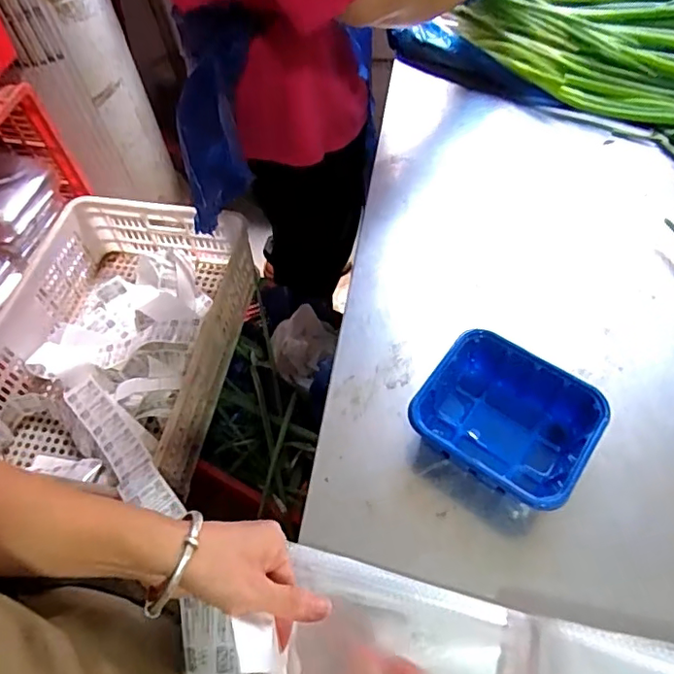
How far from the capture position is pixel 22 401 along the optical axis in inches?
41.58

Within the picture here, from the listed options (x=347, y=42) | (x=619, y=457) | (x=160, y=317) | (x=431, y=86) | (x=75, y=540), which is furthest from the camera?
(x=160, y=317)

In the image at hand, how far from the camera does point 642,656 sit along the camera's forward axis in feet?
1.183

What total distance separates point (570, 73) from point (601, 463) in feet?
1.778

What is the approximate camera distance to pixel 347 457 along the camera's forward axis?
515 mm

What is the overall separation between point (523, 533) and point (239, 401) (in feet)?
2.535

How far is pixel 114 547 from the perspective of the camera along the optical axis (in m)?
0.338

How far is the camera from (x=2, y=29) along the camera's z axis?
3.711 feet

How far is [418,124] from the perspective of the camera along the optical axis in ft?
2.515

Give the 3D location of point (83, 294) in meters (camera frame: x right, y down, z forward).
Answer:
(-0.578, -0.096, 1.248)

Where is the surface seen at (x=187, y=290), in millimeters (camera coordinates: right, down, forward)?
(-328, -102, 1208)

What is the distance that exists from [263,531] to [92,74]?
133.7 cm

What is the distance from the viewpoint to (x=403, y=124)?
2.513 ft

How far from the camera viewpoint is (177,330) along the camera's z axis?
108.0 centimetres

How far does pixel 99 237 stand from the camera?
1.270 m

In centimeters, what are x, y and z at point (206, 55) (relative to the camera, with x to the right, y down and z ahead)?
(-17.5, -37.6, 73.4)

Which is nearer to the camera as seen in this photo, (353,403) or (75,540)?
(75,540)

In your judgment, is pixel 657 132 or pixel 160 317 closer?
pixel 657 132

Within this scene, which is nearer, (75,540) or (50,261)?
(75,540)

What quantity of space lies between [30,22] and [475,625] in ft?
4.607

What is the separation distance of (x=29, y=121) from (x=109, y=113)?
27.9 cm

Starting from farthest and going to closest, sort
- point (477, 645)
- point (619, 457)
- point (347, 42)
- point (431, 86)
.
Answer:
point (431, 86) → point (347, 42) → point (619, 457) → point (477, 645)

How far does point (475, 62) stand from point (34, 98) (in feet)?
3.008
